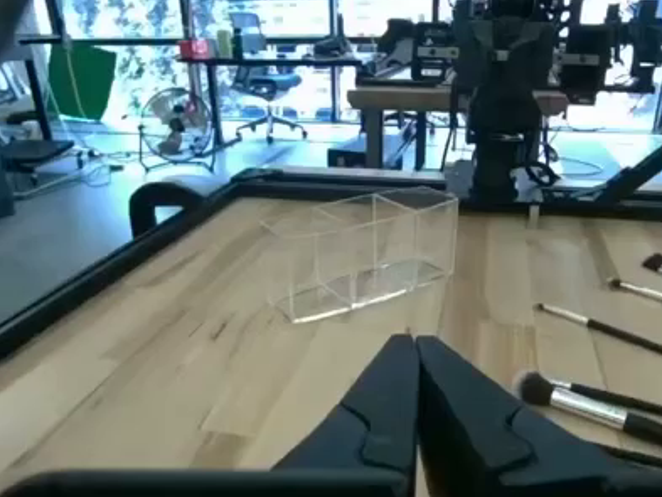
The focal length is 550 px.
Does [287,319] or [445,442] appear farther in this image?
[287,319]

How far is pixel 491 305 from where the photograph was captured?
1.563 ft

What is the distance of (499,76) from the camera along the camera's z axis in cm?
53.7

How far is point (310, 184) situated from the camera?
0.798m

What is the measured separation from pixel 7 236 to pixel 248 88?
7.062ft

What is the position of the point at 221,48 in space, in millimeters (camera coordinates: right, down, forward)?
(-817, -1506, 4218)

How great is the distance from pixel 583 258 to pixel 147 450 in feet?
1.495

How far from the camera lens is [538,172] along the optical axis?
0.737 m

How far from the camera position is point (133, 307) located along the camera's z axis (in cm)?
50.1

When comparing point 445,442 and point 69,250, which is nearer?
point 445,442

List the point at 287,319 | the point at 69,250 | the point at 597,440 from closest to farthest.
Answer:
the point at 597,440
the point at 287,319
the point at 69,250

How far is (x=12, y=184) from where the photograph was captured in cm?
391.7

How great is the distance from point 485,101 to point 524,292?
27.6cm

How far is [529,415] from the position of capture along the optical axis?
0.069 meters

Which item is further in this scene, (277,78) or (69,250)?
(277,78)

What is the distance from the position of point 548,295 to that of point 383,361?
0.442 m

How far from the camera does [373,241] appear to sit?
24.43 inches

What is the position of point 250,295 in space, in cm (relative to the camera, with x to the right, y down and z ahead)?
(-7.5, 4.5, 51.7)

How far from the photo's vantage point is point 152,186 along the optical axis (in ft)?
2.329

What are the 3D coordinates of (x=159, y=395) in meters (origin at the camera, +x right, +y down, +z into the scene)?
(-0.119, 0.102, 0.383)

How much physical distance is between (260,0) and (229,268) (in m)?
4.076

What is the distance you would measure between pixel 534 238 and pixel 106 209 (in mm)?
3268

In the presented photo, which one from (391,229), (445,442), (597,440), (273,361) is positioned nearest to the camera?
(445,442)
